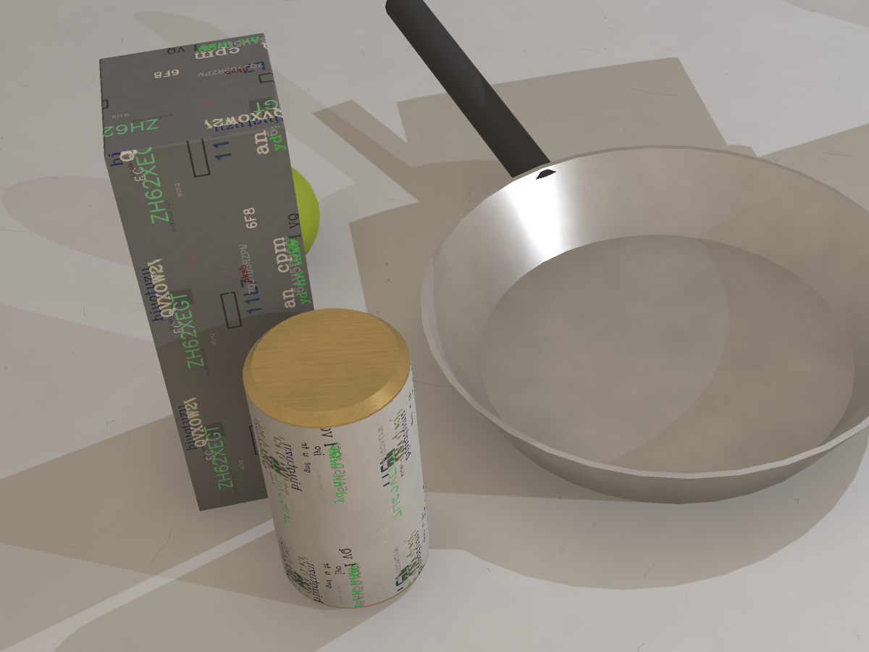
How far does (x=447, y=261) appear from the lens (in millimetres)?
720

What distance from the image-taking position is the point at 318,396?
0.538m

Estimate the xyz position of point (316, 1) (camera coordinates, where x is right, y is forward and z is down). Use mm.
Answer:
(-83, 998, -228)

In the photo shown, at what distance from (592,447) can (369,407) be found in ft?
0.550

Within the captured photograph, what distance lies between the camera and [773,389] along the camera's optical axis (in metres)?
0.688

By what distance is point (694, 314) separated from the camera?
2.399 feet

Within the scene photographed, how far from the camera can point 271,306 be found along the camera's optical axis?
585 mm

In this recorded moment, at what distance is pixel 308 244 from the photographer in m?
0.764

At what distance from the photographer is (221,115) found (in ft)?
1.759

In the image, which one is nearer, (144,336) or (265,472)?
(265,472)

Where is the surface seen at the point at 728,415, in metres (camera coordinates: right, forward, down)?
(0.140, 0.678, 0.043)

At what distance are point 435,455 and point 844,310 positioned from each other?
22.3 centimetres

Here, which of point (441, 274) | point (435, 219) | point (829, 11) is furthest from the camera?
point (829, 11)

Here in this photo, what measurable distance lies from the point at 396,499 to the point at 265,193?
5.29 inches

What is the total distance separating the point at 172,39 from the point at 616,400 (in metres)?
0.454

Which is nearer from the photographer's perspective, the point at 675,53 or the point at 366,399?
the point at 366,399

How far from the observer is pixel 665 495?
630 mm
